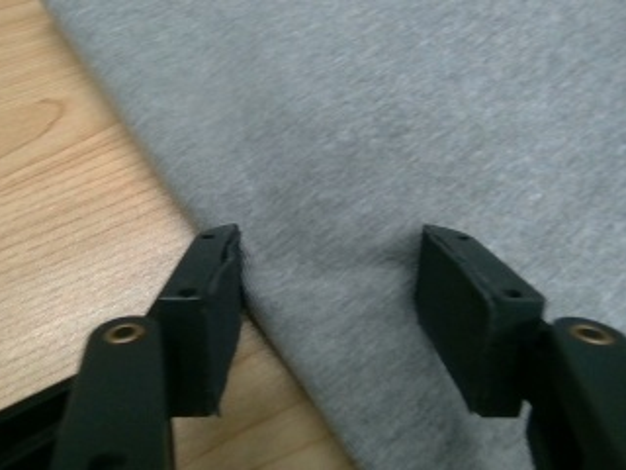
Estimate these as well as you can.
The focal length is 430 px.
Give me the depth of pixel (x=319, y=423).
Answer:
92 millimeters.
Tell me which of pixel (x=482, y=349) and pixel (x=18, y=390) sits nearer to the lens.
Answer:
Pixel (x=482, y=349).
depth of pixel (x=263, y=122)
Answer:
113 millimeters.
